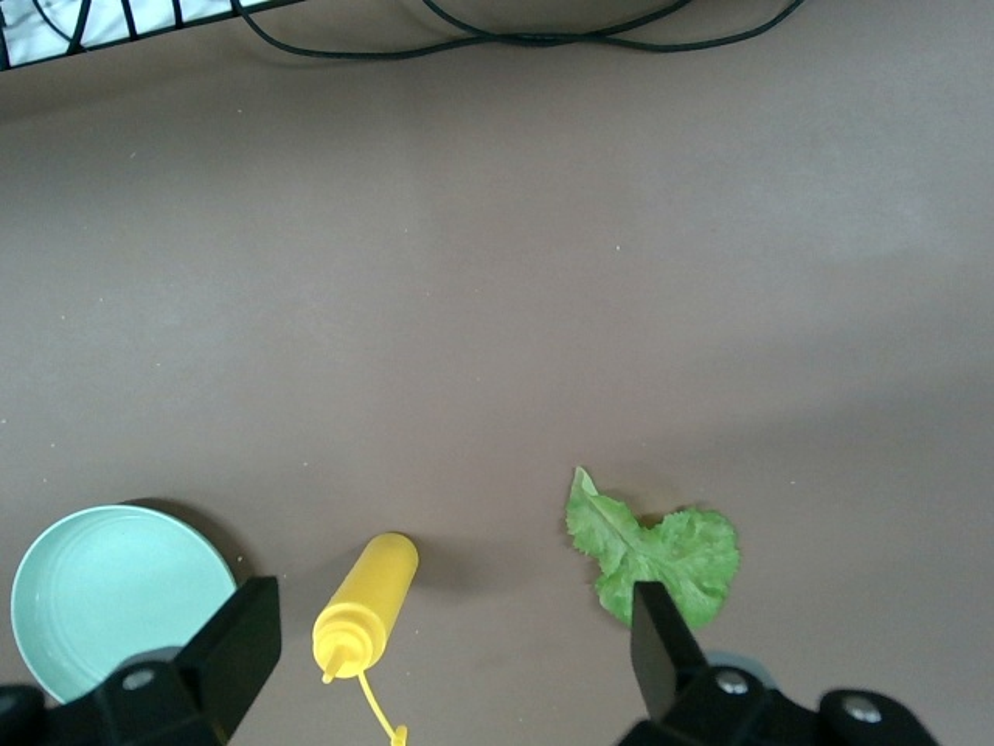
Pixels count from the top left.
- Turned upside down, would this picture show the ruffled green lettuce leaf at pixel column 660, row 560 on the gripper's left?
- yes
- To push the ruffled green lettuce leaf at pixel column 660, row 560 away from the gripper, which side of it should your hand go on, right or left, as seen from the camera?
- left
